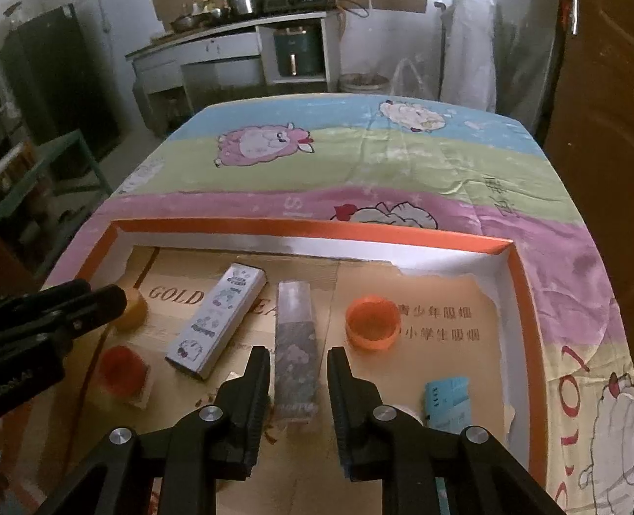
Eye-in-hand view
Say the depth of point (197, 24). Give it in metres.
~1.165 meters
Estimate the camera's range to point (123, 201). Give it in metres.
~0.288 meters
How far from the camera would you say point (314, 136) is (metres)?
~0.328 meters
